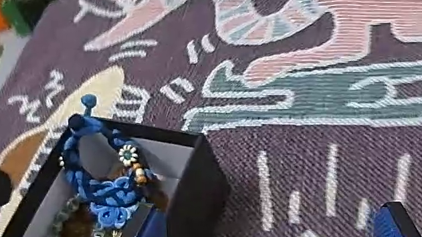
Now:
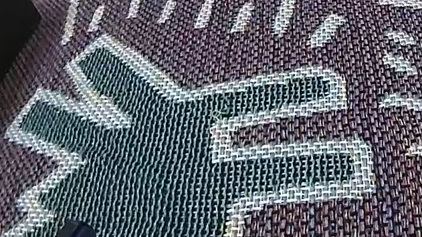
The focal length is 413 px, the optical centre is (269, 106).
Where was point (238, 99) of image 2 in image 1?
out of view
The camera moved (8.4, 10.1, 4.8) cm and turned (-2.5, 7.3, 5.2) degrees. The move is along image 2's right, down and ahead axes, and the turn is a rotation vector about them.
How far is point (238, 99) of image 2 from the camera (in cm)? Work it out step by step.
In image 1: out of view, so can't triangulate
Estimated depth ~ 15.9 cm
